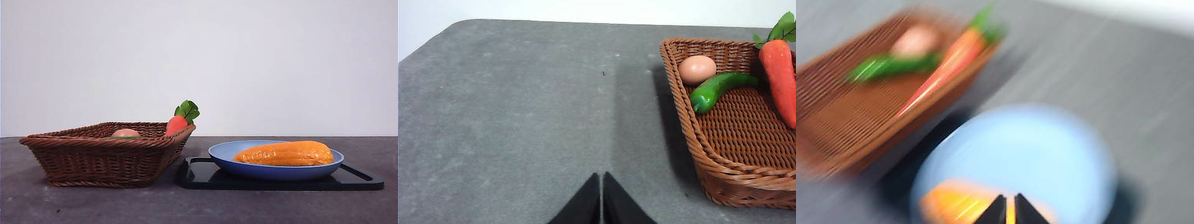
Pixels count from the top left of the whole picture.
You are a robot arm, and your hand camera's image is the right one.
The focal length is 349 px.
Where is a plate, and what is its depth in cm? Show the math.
Location: (1049, 153)
Opposite edges: (915, 184), (1114, 172)
Span in pixels = √((1114 − 915)² + (184 − 172)²) = 199 px
True span ≈ 24.3 cm
Depth = focal length × true span ÷ span in pixels = 349 × 24.3 ÷ 199 = 42.6 cm
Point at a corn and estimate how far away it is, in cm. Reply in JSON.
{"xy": [957, 205], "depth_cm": 34.2}
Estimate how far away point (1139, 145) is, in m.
0.466
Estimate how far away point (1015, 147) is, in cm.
44.6
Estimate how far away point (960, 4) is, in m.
0.770
